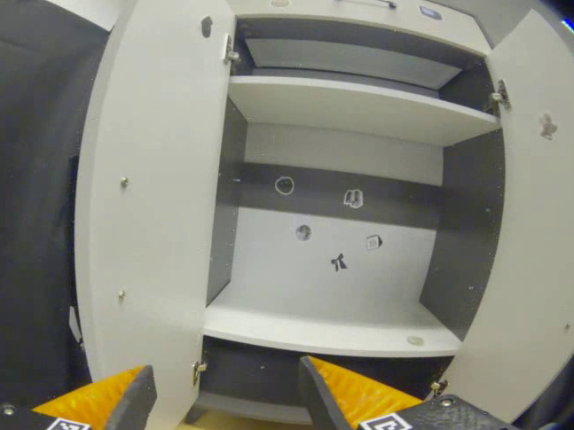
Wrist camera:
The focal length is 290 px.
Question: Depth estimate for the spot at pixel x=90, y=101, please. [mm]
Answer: 151

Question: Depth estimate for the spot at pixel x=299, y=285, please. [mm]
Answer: 711

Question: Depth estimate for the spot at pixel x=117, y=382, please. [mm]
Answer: 96

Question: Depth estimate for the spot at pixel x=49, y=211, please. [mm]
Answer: 723

